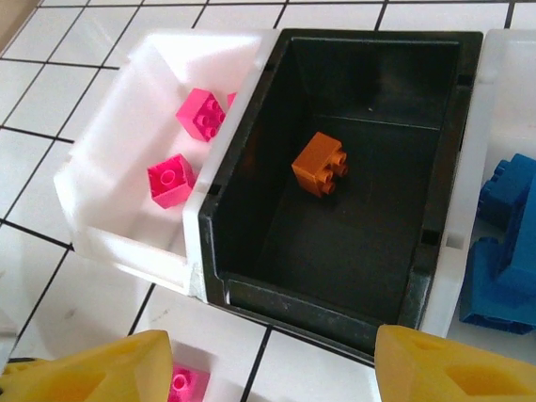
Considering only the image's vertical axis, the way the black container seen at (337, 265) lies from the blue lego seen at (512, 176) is down.
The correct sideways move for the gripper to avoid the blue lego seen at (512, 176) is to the left.
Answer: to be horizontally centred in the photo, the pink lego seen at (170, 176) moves right.
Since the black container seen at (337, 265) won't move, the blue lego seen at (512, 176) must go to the left in the image to meet it.
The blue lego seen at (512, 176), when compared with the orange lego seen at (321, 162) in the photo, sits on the right.
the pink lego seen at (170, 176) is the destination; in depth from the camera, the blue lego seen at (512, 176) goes farther
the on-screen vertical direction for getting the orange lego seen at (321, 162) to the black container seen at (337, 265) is down
